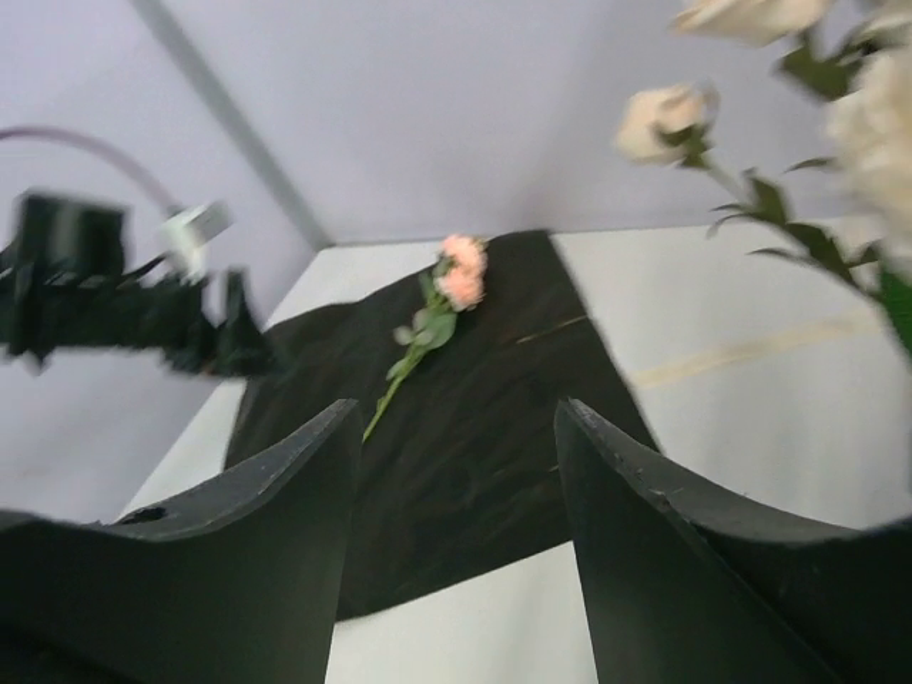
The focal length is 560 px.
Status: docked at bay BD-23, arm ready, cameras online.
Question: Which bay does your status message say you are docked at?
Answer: The status message says I am docked at bay BD-23.

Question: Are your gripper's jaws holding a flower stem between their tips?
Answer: No, there is a gap between the jaw tips with nothing gripped in it.

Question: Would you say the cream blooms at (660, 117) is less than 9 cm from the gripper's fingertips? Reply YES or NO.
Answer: NO

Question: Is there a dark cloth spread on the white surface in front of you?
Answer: Yes, a dark cloth is spread on the white surface.

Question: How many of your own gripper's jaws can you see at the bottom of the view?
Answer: Two jaws

